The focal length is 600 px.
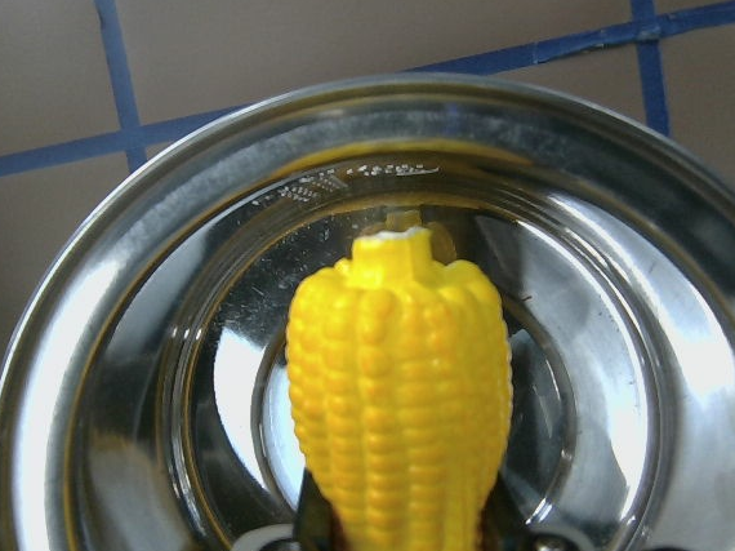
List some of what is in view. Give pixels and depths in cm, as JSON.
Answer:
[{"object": "corn", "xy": [399, 385], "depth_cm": 12.3}]

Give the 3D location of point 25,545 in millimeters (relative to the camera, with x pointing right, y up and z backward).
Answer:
(-96, -76, -164)

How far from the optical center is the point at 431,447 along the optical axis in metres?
0.13

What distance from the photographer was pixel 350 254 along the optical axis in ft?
0.72

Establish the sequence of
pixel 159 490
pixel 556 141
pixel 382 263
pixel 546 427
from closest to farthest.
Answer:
pixel 382 263 < pixel 556 141 < pixel 159 490 < pixel 546 427

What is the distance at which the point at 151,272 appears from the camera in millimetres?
174

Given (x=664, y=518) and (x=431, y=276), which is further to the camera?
(x=664, y=518)

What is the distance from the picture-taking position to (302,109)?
0.506 ft

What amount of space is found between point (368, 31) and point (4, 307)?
0.23m

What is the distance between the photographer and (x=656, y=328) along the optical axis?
192 millimetres

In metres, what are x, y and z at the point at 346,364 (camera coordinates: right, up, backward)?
(-0.004, -0.019, -0.125)

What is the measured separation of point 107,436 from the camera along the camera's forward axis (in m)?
0.19

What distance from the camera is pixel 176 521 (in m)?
0.22

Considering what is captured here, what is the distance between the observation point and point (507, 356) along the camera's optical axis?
139mm

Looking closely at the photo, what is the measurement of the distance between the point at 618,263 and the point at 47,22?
27.9cm

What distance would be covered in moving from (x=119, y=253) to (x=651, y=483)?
0.620ft

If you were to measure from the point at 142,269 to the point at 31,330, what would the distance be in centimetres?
3.3

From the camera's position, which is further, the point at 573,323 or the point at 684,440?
the point at 573,323
